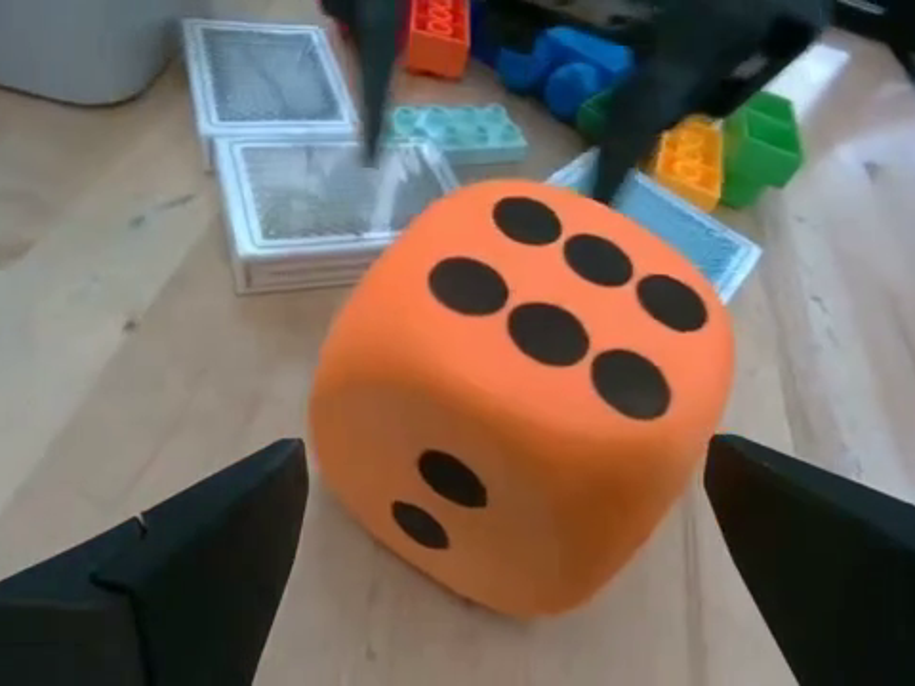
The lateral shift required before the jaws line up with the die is 0.4 centimetres to the right.
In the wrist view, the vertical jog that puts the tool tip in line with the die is 1.2 centimetres up.
